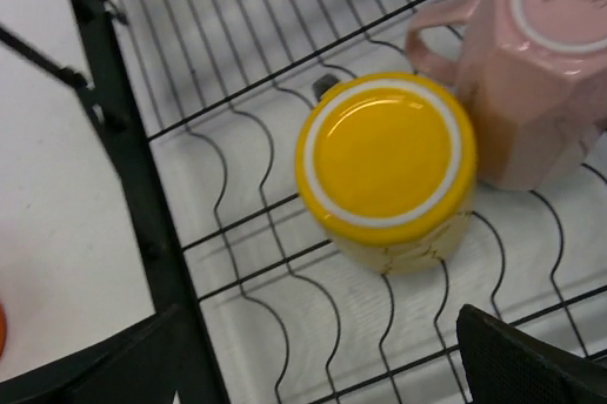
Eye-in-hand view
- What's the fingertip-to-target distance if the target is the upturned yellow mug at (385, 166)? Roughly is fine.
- 83mm
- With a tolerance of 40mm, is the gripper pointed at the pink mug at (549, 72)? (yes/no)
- no
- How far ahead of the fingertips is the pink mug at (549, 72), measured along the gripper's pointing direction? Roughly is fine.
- 81mm
